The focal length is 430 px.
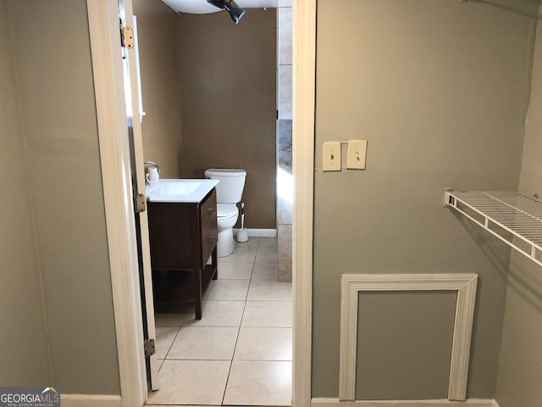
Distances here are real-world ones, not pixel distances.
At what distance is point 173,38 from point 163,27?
414 millimetres

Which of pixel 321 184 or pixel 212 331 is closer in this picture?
pixel 321 184

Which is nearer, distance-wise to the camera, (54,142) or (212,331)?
(54,142)

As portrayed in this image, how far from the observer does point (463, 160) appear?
1.79 metres

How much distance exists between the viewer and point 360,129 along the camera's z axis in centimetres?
176

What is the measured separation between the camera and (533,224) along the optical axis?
142cm

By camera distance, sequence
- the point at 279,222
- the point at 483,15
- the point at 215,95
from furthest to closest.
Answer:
the point at 215,95
the point at 279,222
the point at 483,15

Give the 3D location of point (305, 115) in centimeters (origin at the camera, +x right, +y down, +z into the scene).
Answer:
(14, -35, 173)

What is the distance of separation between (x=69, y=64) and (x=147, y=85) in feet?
5.97

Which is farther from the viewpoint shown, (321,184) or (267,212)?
(267,212)

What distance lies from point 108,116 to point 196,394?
1431 millimetres

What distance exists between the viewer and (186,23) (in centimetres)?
444

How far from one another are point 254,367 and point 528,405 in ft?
4.36

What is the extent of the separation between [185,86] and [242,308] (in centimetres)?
257

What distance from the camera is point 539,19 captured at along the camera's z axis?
166 cm

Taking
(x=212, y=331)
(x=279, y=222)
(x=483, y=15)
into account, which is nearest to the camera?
(x=483, y=15)

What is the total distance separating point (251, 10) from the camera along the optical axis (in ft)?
14.4

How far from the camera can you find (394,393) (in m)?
2.01

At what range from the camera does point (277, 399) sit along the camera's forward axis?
2145 millimetres

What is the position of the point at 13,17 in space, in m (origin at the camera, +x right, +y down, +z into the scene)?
(-1.03, -0.75, 1.72)

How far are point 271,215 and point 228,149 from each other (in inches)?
34.7

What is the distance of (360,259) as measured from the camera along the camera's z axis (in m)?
1.88

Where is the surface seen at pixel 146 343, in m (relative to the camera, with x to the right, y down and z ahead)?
(-0.61, 0.69, 2.13)
